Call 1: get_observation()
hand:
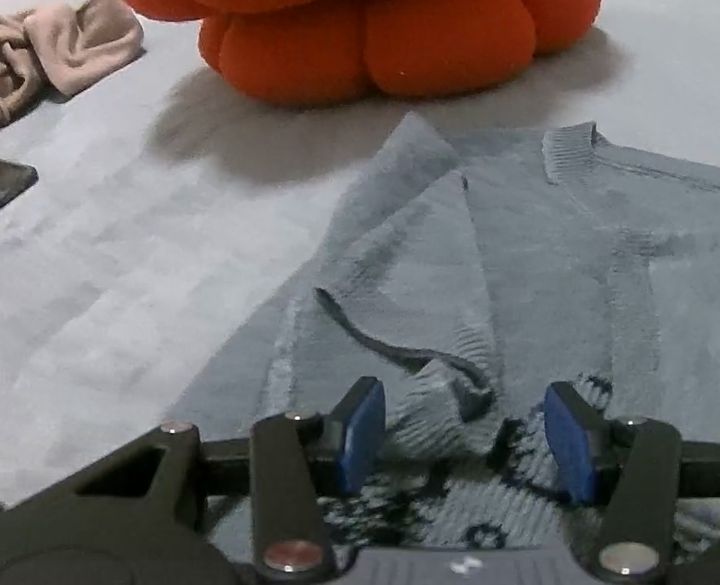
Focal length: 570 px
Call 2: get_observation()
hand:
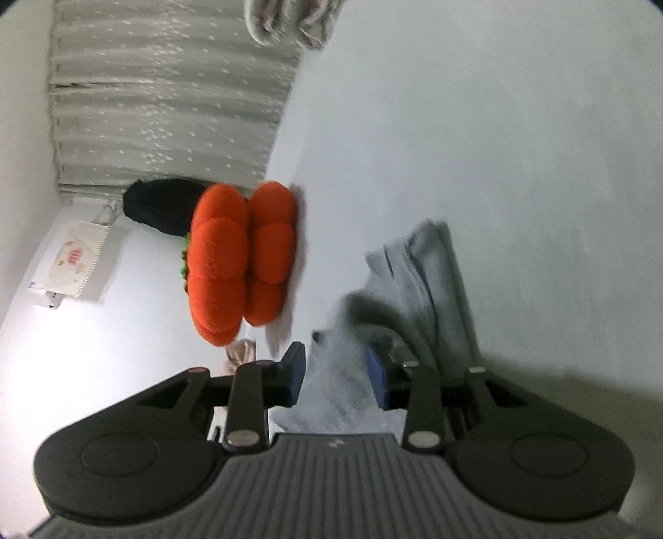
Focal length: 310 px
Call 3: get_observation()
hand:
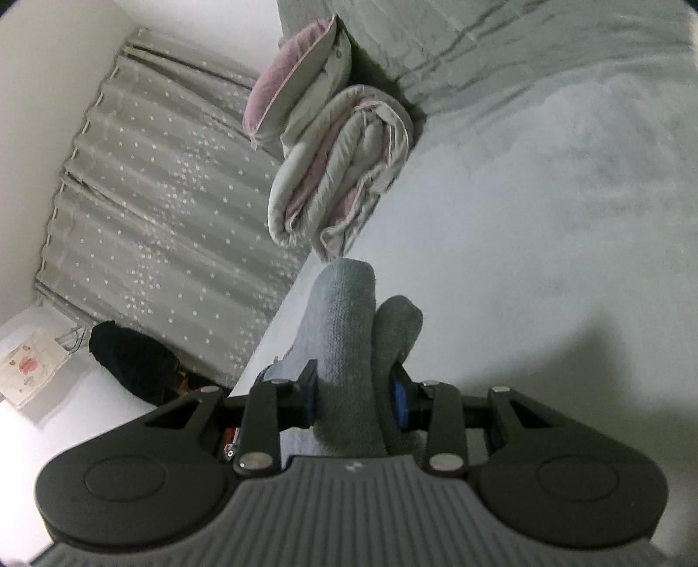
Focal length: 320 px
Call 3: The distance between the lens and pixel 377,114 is 29.8 in.
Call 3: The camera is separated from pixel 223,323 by 89.6 in.
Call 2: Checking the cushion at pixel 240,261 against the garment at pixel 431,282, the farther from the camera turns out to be the cushion.
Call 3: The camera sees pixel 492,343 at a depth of 10.8 in.
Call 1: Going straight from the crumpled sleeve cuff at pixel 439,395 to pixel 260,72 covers 12.3 in.
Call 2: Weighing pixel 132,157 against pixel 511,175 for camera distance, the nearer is pixel 511,175.
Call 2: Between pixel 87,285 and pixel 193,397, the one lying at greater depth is pixel 87,285.
